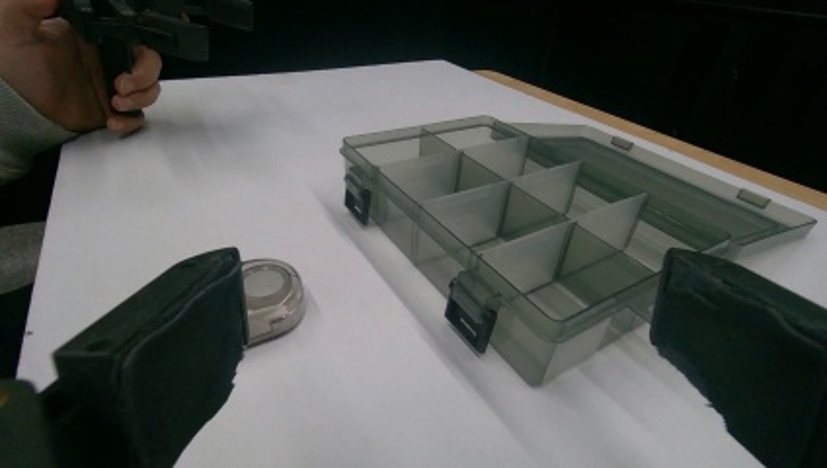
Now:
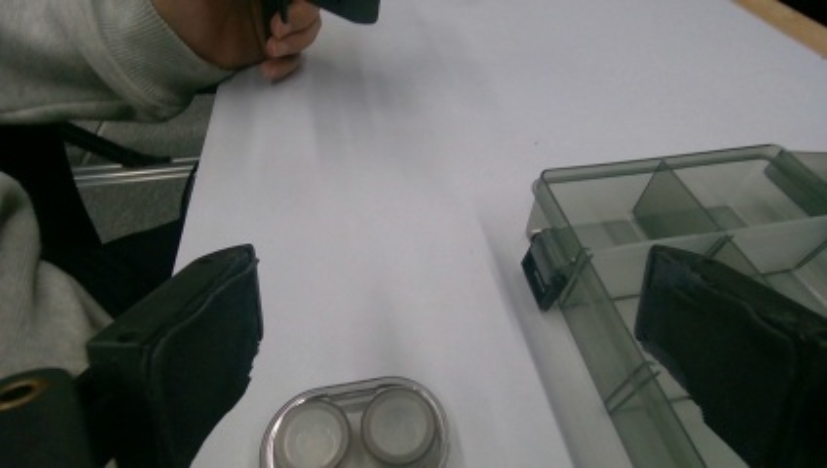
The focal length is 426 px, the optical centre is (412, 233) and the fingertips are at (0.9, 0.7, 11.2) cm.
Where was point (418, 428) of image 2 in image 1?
[277, 283]
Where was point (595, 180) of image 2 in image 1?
[384, 144]
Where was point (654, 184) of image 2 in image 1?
[424, 145]
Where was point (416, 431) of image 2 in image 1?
[275, 285]
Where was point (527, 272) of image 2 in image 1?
[349, 207]
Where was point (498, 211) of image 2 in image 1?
[325, 186]
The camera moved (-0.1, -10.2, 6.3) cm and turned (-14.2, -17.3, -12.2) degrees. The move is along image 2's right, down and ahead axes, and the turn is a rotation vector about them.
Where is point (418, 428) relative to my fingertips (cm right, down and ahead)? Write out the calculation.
Match in image 1: (277, 283)
Lens distortion: small
Without the rotation = (277, 283) rotated by (14.2, 17.3, 12.2) degrees = (413, 162)
Shift in y = 162 - 428 = -266 px
Pixels from centre = 162 - 233 = -71 px
Depth = (focal length × move down - pixels from centre × move ahead) / shift = (426 × (-10.2) - (-71) × 6.3) / (-266) = (-4345.2 - (-447.3)) / (-266) = -3897.9 / (-266) = 14.7 cm
Right of the camera = (x - centre x) × depth / focal length = (418 - 412) × 14.7 / 426 = 0.2 cm
Down from the camera = (y - centre y) × depth / focal length = (428 - 233) × 14.7 / 426 = 6.7 cm
From the fingertips = (right, down, depth) - fingertips = (0.2, 6.7, 14.7) - (0.9, 0.7, 11.2) = (-0.7, 6.0, 3.5) cm
If I closed now, would that point be between the fingertips? no
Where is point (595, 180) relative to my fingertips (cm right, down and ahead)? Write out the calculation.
Match in image 1: (384, 144)
Lens distortion: small
Without the rotation = (384, 144) rotated by (14.2, 17.3, 12.2) degrees = (552, 30)
Shift in y = 30 - 180 = -150 px
Pixels from centre = 30 - 233 = -203 px
Depth = (focal length × move down - pixels from centre × move ahead) / shift = (426 × (-10.2) - (-203) × 6.3) / (-150) = (-4345.2 - (-1278.9)) / (-150) = -3066.3 / (-150) = 20.4 cm
Right of the camera = (x - centre x) × depth / focal length = (595 - 412) × 20.4 / 426 = 8.8 cm
Down from the camera = (y - centre y) × depth / focal length = (180 - 233) × 20.4 / 426 = -2.5 cm
From the fingertips = (right, down, depth) - fingertips = (8.8, -2.5, 20.4) - (0.9, 0.7, 11.2) = (7.9, -3.2, 9.2) cm
If I closed now, would that point be between the fingertips? no
